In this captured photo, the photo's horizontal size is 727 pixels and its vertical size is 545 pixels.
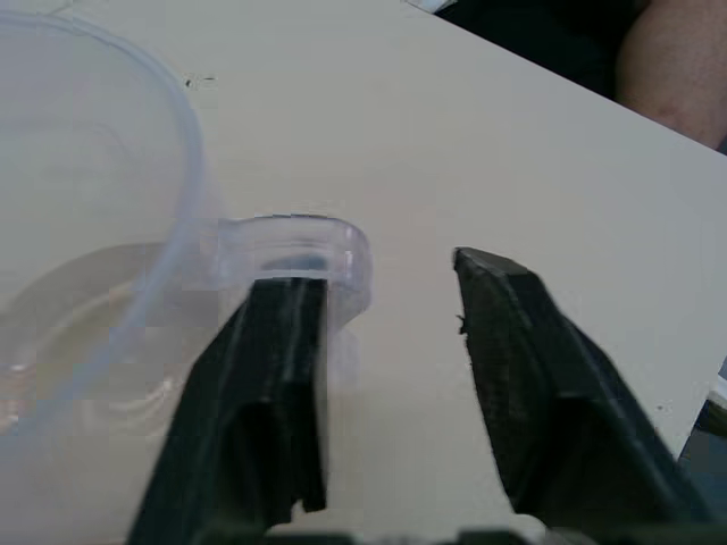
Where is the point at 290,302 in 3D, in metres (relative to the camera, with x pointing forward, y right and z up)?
(0.068, -0.011, -0.005)

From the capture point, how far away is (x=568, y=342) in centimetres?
6.3

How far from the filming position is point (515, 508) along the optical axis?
71 mm

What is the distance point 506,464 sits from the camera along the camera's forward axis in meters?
0.072

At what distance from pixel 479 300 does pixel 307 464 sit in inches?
1.59

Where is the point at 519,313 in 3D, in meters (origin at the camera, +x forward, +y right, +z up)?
(0.067, 0.023, -0.007)

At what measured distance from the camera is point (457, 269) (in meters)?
0.097

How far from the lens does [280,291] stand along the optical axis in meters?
0.070

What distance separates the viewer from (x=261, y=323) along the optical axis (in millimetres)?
66

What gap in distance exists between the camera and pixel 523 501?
69 millimetres

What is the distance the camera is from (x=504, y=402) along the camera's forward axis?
0.071 m

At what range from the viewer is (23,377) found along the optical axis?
140 mm

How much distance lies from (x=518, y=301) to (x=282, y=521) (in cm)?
4.9

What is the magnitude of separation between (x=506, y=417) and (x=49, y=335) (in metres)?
0.147

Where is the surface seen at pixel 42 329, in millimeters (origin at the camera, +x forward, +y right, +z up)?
(146, -107, -20)
